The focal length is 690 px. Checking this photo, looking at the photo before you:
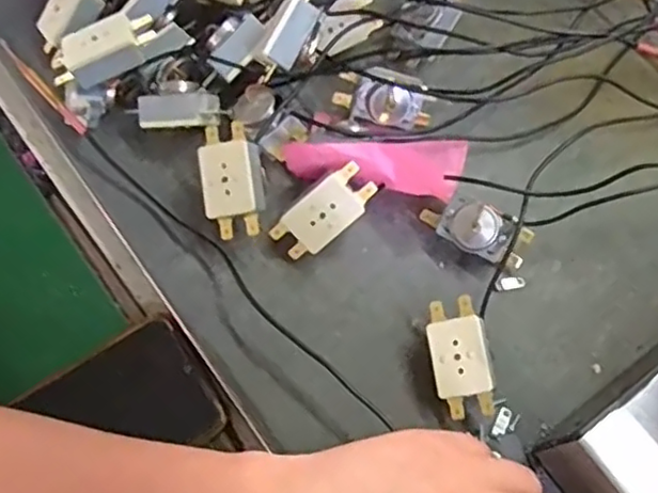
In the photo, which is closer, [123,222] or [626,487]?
[626,487]

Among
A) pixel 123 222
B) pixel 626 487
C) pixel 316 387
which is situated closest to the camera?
pixel 626 487

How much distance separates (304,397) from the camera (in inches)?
14.14

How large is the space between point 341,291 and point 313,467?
4.66 inches

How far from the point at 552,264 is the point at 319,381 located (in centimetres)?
14.5

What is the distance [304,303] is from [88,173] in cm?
15.2

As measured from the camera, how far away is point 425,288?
379 millimetres

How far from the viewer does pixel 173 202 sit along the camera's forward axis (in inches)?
15.49

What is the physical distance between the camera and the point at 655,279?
37.8cm

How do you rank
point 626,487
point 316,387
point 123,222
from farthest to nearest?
1. point 123,222
2. point 316,387
3. point 626,487

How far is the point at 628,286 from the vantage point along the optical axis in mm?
377

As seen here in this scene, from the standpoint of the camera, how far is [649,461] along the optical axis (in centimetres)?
26.9

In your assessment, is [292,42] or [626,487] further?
[292,42]

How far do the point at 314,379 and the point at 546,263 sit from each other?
0.473ft

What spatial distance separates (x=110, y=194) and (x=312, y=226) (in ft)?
0.414

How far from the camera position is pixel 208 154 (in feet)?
1.190

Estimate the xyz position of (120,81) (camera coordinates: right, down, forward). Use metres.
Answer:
(-0.117, -0.093, 0.395)

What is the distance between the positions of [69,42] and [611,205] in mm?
316

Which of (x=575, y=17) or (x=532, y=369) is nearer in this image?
(x=532, y=369)

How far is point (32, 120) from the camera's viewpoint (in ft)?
1.512

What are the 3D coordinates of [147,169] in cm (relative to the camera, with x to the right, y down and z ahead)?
(-10.6, -4.5, 41.0)

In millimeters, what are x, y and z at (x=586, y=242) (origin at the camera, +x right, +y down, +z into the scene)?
(147, -2, 383)

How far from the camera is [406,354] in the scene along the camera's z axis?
36.5 centimetres
